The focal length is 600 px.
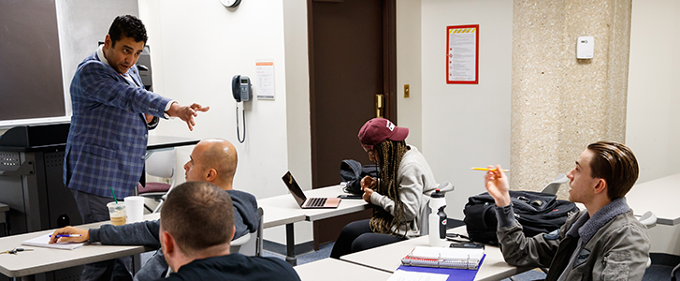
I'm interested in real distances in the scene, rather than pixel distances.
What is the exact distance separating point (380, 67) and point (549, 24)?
174 cm

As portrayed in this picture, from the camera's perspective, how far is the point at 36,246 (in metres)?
2.54

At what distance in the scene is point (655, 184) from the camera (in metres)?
3.75

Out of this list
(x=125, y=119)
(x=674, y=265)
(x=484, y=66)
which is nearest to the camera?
(x=125, y=119)

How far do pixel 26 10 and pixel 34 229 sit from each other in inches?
92.2

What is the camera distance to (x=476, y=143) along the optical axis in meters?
5.27

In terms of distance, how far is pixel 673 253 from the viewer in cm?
429

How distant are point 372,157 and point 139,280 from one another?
1.60m

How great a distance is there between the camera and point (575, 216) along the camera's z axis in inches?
88.8

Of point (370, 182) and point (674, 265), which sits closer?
point (370, 182)

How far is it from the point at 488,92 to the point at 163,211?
4.14m

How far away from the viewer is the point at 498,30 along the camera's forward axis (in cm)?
500

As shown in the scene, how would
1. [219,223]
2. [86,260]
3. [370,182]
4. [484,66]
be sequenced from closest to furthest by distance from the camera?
[219,223] → [86,260] → [370,182] → [484,66]

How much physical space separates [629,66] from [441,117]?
166 centimetres

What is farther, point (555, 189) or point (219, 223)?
point (555, 189)

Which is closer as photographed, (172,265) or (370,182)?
(172,265)

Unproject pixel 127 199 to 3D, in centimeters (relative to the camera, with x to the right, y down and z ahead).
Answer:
(-95, 27, 267)

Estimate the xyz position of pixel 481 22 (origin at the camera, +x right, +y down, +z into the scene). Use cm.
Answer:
(120, -100, 508)

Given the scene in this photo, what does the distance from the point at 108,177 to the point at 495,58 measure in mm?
3348

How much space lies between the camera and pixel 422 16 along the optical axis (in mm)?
5422

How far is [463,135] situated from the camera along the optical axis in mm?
5344

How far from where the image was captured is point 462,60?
206 inches

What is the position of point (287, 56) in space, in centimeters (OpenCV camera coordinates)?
(-40, -63, 452)
